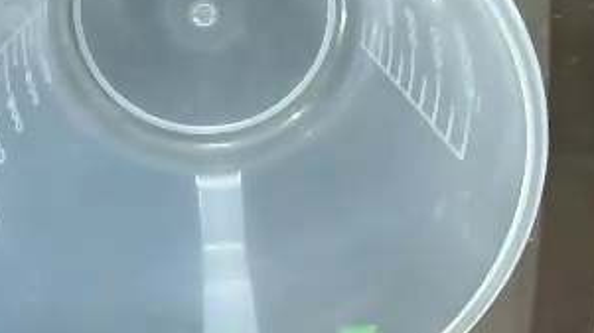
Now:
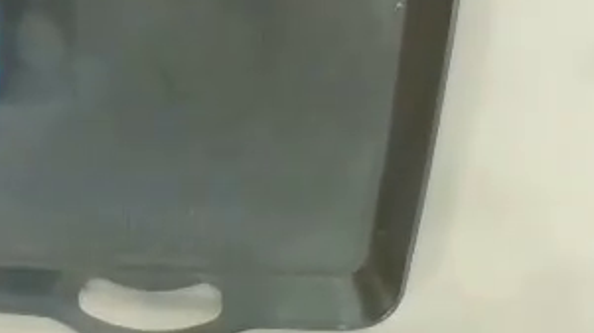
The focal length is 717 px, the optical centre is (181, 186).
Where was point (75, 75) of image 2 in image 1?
out of view
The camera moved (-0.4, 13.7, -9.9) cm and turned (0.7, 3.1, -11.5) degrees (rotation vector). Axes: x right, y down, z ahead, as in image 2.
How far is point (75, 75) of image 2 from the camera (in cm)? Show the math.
In image 1: out of view, so can't triangulate
Depth ≈ 36.6 cm
